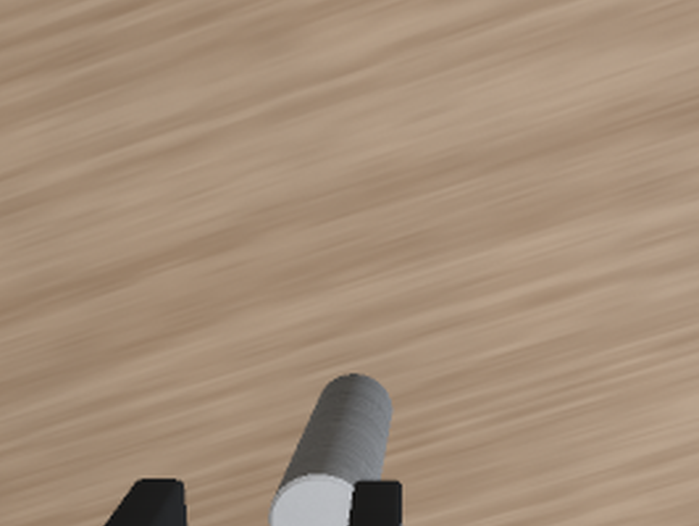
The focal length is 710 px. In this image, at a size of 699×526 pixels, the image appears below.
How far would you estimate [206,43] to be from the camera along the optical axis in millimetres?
235

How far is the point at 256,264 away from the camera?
0.247 m

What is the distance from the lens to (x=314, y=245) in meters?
0.243

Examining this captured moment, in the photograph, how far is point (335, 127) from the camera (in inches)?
9.23

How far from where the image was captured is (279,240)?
0.244 m

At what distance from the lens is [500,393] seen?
244mm
